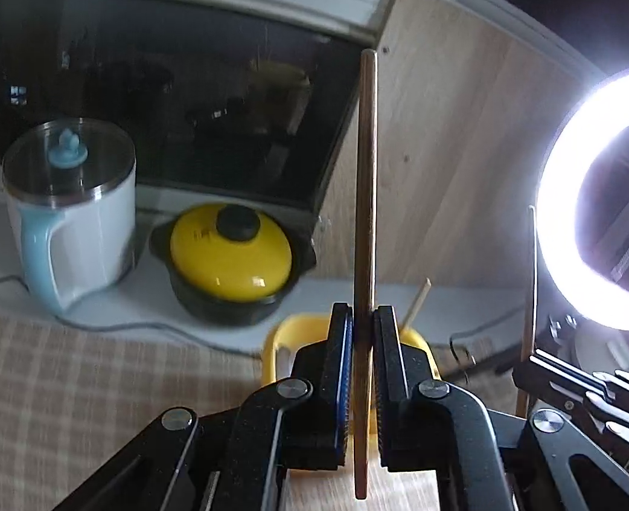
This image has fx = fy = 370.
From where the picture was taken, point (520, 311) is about 633 millimeters away.
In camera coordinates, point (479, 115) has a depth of 428 millimeters.
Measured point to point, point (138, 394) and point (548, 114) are 642 millimeters apart.
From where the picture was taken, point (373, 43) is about 397 millimeters away.
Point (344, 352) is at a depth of 93 millimeters.
